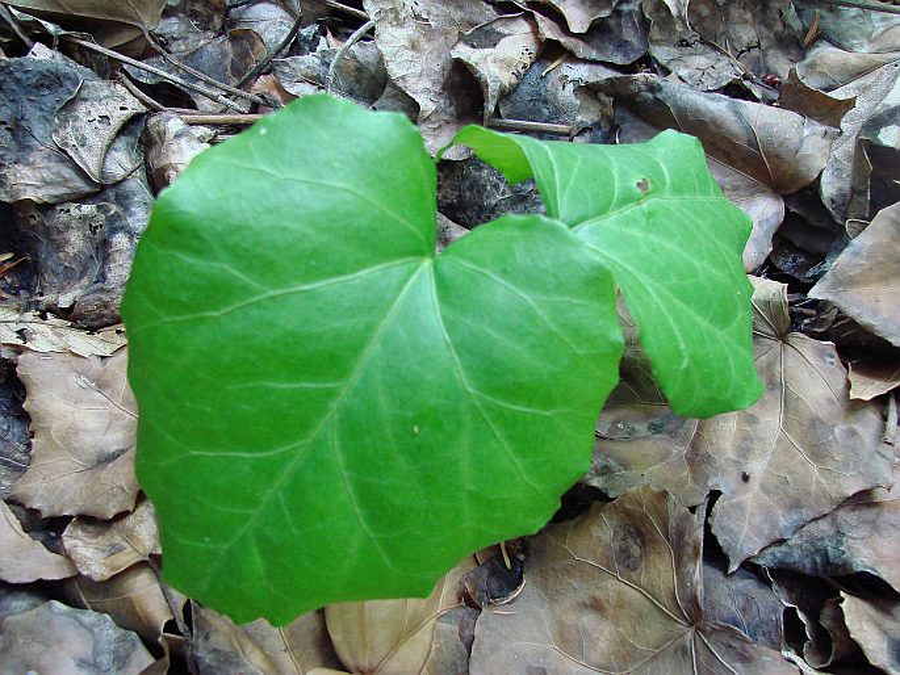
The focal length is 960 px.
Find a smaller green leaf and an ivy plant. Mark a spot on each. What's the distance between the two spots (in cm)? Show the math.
Smaller green leaf: pixel (654, 252), depth ≈ 19.4 cm
Ivy plant: pixel (406, 348), depth ≈ 17.3 cm
Offset across the image ≈ 5.3 cm
Depth offset = 19.4 − 17.3 = 2.1 cm
Straight-line distance = √(offset across the image² + depth offset²) = √(5.3² + 2.1²) = 5.7 cm
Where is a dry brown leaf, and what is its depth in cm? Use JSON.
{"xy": [616, 600], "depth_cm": 21.1}
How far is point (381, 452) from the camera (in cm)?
17.2
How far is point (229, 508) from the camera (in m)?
0.173
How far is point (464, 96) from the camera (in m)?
0.302
